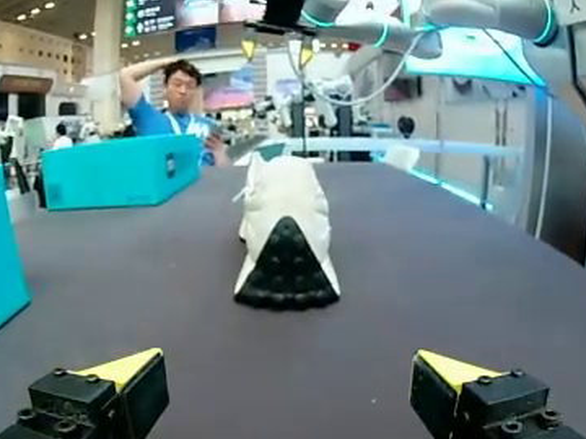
Question: Between point (137, 145) and point (134, 13), how much farther out is the latter, in metres?
Answer: It's 4.83 meters deeper.

Question: which one is more distant point (235, 90) or point (494, 116)
Answer: I think point (235, 90).

Question: What's the 3D distance point (13, 119) to point (494, 116), in metres?
Answer: Straight line: 7.41 meters.

Question: Please give distance of point (134, 13) from point (137, 145). I need it in metres.
Answer: About 6.88 meters, straight-line.

